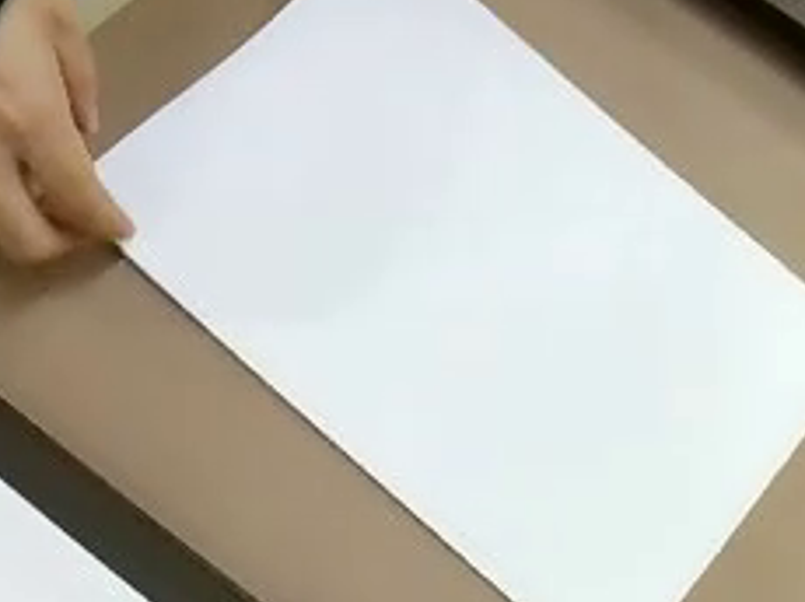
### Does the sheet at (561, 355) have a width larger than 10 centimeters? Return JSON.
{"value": true}

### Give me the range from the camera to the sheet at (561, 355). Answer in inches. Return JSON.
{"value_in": 20.4}

